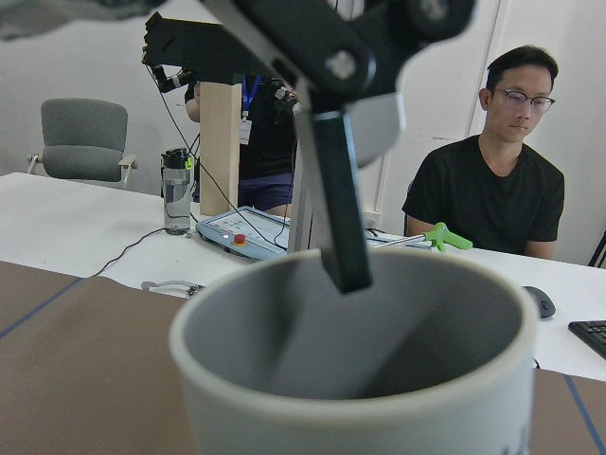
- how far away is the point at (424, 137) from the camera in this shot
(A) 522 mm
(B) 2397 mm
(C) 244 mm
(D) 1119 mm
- B
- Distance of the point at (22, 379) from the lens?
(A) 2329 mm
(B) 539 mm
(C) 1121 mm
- B
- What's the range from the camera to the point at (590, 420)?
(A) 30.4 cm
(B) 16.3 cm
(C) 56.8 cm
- C
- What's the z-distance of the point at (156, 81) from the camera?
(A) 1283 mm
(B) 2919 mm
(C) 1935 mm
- A
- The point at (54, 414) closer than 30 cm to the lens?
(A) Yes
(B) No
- B
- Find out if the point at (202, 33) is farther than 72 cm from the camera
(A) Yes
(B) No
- A
